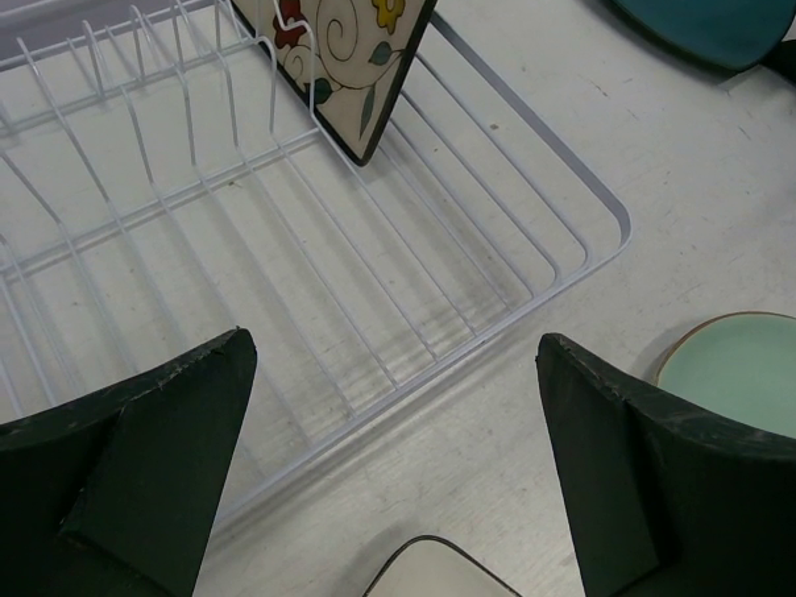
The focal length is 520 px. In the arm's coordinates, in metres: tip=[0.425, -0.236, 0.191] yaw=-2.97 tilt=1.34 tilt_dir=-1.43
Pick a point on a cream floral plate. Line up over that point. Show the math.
Cream floral plate: at (367, 11)
Spot straight below the gripper: (360, 443)
Error right in the image: about -0.015 m
Error up in the image: about 0.237 m
Image right, in the arm's axes = (cos(yaw), sin(yaw)) = (cos(-2.97), sin(-2.97)) = (-0.985, -0.171)
Image up, in the arm's axes = (-sin(yaw), cos(yaw)) = (0.171, -0.985)
Move = error right * image right + error up * image up = -0.015 * (-0.985, -0.171) + 0.237 * (0.171, -0.985) = (0.055, -0.231) m
Target = tip + move = (0.425, -0.236) + (0.055, -0.231) = (0.480, -0.467) m
Length of the move = sqrt(0.055^2 + (-0.231)^2) = 0.237 m
Lined up before the move (within 0.02 m)? 0.237 >= 0.02, so no
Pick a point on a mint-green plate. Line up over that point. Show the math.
Mint-green plate: at (766, 372)
Spot straight below the gripper: (360, 443)
Error right in the image: about 0.275 m
Error up in the image: about 0.054 m
Image right, in the arm's axes = (cos(yaw), sin(yaw)) = (cos(-2.97), sin(-2.97)) = (-0.985, -0.171)
Image up, in the arm's axes = (-sin(yaw), cos(yaw)) = (0.171, -0.985)
Move = error right * image right + error up * image up = 0.275 * (-0.985, -0.171) + 0.054 * (0.171, -0.985) = (-0.262, -0.100) m
Target = tip + move = (0.425, -0.236) + (-0.262, -0.100) = (0.163, -0.336) m
Length of the move = sqrt((-0.262)^2 + (-0.100)^2) = 0.280 m
Lined up before the move (within 0.02 m)? 0.280 >= 0.02, so no
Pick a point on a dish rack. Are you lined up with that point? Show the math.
Dish rack: at (182, 204)
Spot straight below the gripper: (360, 443)
Error right in the image: about -0.130 m
Error up in the image: about 0.152 m
Image right, in the arm's axes = (cos(yaw), sin(yaw)) = (cos(-2.97), sin(-2.97)) = (-0.985, -0.171)
Image up, in the arm's axes = (-sin(yaw), cos(yaw)) = (0.171, -0.985)
Move = error right * image right + error up * image up = -0.130 * (-0.985, -0.171) + 0.152 * (0.171, -0.985) = (0.154, -0.127) m
Target = tip + move = (0.425, -0.236) + (0.154, -0.127) = (0.579, -0.363) m
Length of the move = sqrt(0.154^2 + (-0.127)^2) = 0.200 m
Lined up (within 0.02 m)? 0.200 >= 0.02, so no
